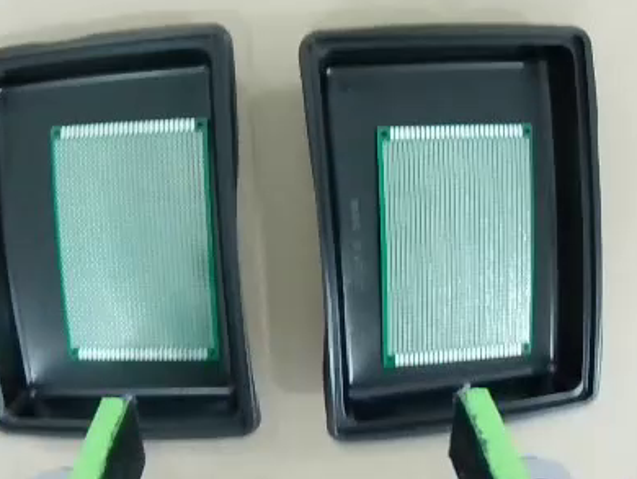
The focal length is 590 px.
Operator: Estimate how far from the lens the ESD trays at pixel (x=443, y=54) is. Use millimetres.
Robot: 262 millimetres
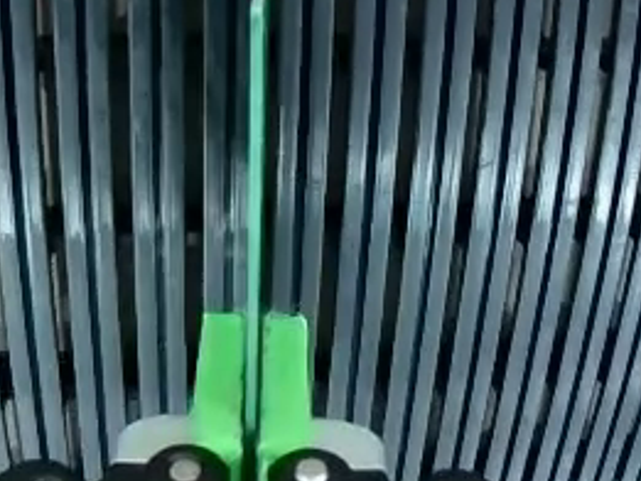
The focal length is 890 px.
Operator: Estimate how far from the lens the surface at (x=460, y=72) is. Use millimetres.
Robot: 192 millimetres
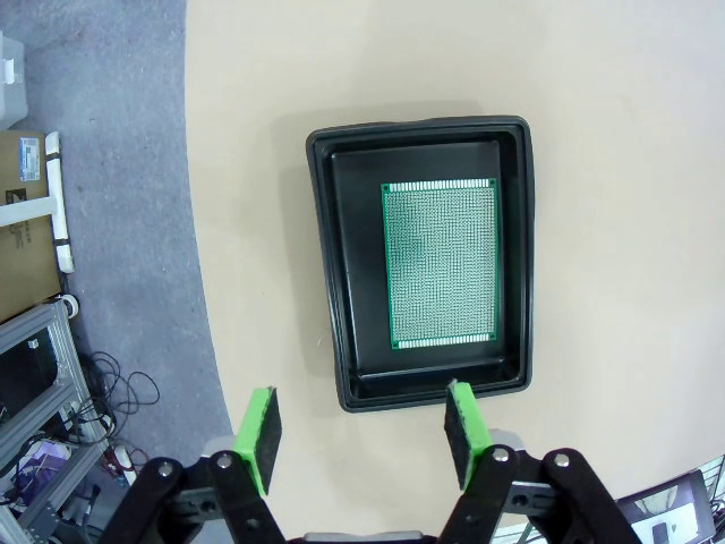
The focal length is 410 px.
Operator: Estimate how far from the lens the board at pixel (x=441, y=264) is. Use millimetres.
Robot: 281 millimetres
